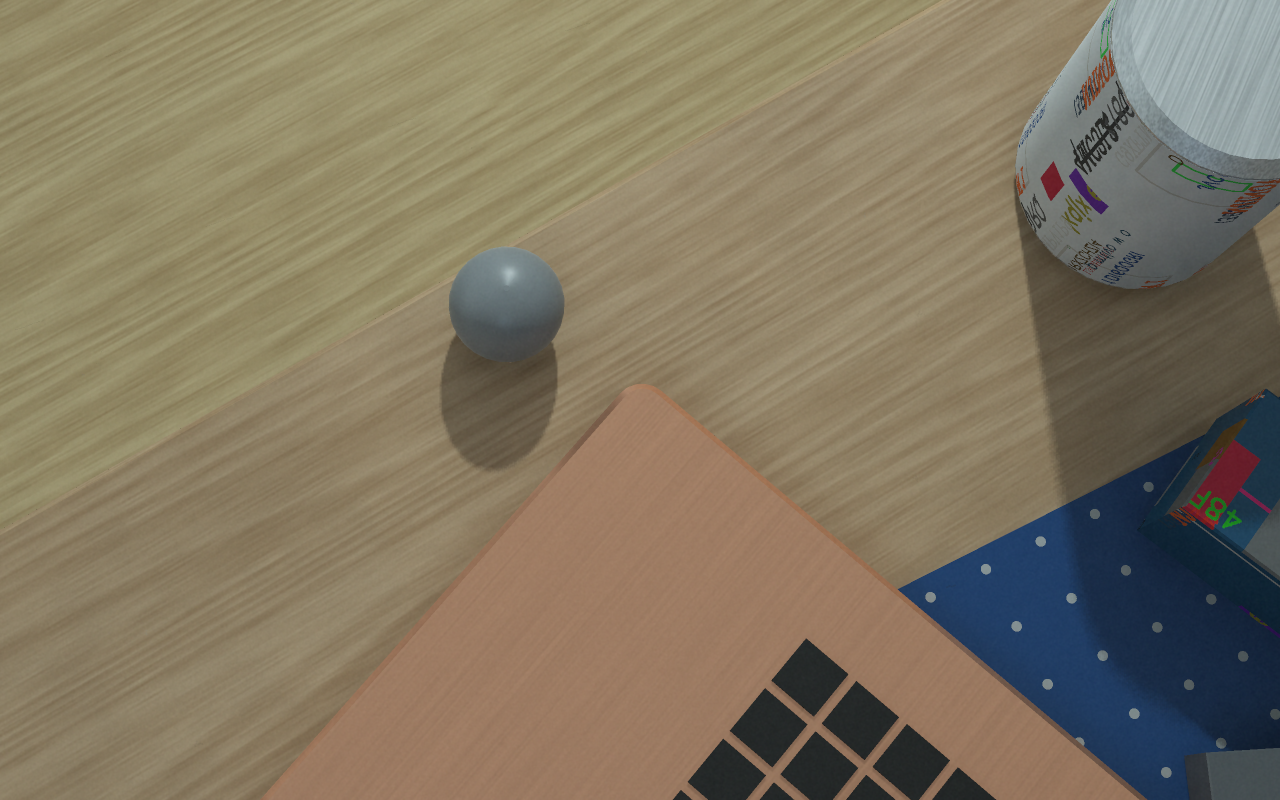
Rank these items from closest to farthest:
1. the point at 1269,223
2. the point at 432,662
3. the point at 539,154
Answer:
the point at 432,662
the point at 1269,223
the point at 539,154

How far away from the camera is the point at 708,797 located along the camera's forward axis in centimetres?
55.1

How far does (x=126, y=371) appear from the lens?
1.36 m

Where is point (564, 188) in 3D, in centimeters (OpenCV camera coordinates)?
(-5.5, -15.5, 141.4)

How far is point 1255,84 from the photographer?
1.667 feet

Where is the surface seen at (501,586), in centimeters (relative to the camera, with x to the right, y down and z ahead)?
(-4.0, 5.4, 56.2)

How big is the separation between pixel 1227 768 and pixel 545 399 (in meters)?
0.23

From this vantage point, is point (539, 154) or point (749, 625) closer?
point (749, 625)

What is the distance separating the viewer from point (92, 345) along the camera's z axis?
1365 mm

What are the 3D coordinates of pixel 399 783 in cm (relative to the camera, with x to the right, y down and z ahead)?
(-6.8, 10.9, 54.8)

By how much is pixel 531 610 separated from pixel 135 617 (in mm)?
117

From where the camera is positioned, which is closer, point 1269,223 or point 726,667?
point 726,667

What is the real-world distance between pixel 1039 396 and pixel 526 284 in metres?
0.17

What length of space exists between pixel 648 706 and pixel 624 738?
11mm

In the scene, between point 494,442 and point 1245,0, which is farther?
point 494,442

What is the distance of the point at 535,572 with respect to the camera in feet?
1.85

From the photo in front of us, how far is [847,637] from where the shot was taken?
0.56 metres

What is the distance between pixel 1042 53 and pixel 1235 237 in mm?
99

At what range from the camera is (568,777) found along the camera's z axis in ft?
1.81

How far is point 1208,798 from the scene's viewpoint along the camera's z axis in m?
0.56

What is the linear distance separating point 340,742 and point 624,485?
0.11 m

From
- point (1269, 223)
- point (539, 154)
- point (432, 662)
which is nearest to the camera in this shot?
point (432, 662)

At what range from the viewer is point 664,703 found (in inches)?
21.94
